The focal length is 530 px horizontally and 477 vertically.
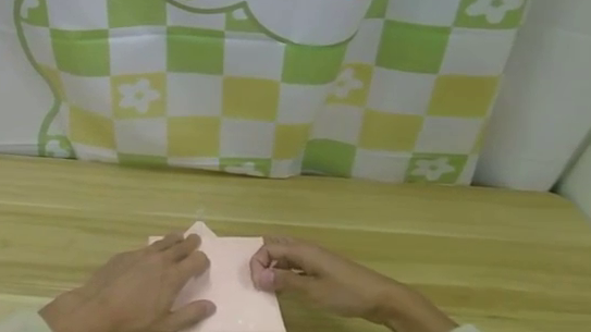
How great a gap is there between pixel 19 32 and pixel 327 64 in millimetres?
385

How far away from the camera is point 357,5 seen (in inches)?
23.27

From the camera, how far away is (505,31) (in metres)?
0.652

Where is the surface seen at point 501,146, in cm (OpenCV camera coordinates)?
(26.8, -3.4, 79.9)

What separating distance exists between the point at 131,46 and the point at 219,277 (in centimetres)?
31.2

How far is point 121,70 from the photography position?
2.066ft

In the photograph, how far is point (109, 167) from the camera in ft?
2.449

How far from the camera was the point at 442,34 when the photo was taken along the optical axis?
2.130 ft

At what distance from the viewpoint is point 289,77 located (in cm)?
65.7

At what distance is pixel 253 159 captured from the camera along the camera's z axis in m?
0.754

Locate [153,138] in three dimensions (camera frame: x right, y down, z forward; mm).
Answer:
(-191, -38, 707)

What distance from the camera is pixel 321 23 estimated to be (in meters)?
0.601

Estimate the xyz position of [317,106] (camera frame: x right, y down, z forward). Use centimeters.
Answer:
(3.0, -9.0, 75.2)

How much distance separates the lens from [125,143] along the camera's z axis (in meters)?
0.706
